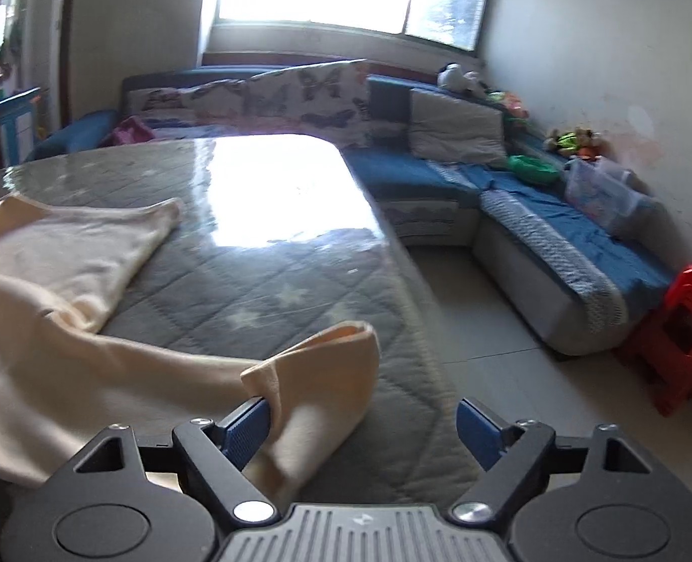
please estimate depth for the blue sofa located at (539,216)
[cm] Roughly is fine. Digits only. 138
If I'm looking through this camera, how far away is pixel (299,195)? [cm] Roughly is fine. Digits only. 40
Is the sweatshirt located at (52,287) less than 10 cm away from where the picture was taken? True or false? False
